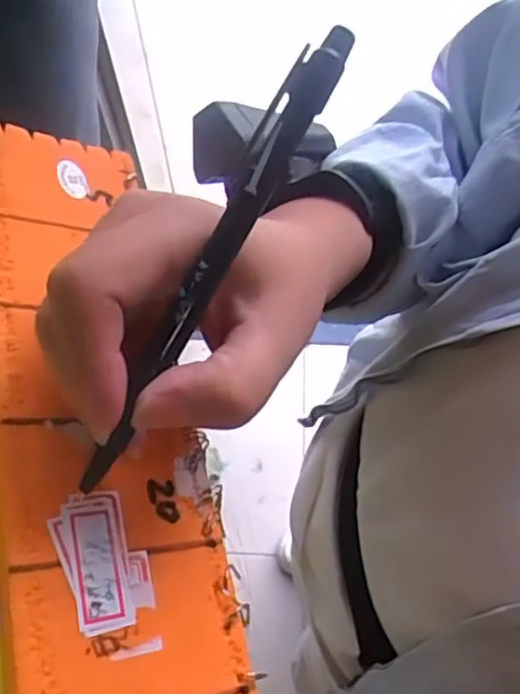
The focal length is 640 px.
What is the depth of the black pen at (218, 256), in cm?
17.0
